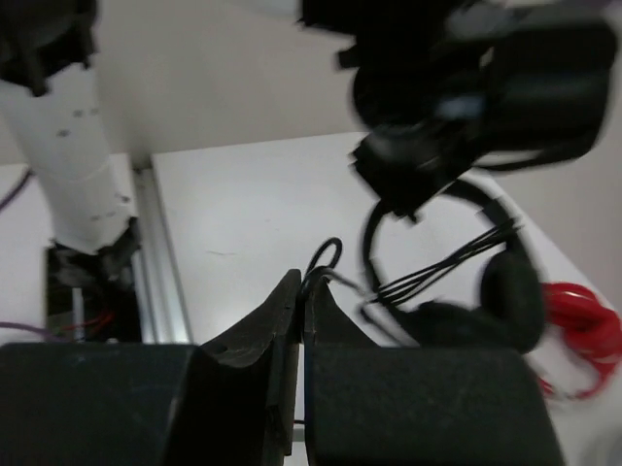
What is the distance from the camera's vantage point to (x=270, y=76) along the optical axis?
2.270ft

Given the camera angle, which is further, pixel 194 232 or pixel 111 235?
pixel 194 232

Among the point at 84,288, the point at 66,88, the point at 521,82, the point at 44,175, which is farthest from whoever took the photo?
the point at 84,288

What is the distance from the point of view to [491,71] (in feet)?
0.573

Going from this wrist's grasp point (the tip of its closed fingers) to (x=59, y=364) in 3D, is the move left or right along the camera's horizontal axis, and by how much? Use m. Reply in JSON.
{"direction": "left", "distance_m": 0.016}

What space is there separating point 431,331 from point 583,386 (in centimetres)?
41.5

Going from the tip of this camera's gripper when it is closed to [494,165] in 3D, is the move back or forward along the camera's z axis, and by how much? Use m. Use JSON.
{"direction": "forward", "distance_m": 0.063}

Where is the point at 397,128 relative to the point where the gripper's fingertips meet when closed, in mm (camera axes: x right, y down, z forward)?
(47, -72, 50)

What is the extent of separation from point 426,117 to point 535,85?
0.165ft

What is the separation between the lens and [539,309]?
12.37 inches

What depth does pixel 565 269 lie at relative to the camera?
27.96 inches

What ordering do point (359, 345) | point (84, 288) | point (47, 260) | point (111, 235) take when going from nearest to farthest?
point (359, 345), point (111, 235), point (84, 288), point (47, 260)

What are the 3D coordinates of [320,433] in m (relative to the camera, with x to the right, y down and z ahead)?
(0.000, 0.016, 0.029)

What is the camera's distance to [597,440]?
49.7cm

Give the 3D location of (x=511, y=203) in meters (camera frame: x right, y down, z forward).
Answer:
(0.413, -0.058, 0.814)

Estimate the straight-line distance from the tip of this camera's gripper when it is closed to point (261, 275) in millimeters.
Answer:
450

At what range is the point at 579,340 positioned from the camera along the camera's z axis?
0.563 meters

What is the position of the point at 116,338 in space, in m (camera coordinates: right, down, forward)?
(-0.260, 0.138, 0.483)

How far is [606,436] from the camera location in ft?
1.580

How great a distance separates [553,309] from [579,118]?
0.501 m

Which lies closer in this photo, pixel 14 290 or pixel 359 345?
pixel 359 345

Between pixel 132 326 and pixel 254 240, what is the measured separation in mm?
221

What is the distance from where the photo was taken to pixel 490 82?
17.8 cm

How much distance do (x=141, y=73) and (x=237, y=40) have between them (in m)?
0.162

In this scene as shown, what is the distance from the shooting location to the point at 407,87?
0.188 metres

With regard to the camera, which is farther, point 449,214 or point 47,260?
point 449,214

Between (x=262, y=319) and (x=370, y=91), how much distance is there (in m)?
0.144
